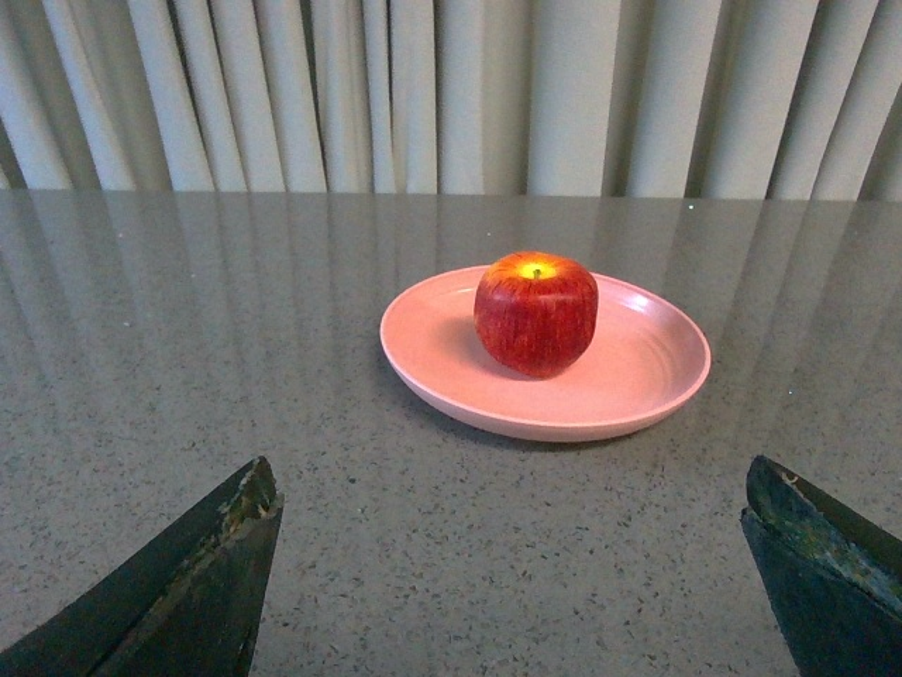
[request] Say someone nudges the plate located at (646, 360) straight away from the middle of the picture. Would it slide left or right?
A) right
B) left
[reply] A) right
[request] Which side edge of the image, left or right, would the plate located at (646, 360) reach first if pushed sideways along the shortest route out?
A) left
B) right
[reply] B) right
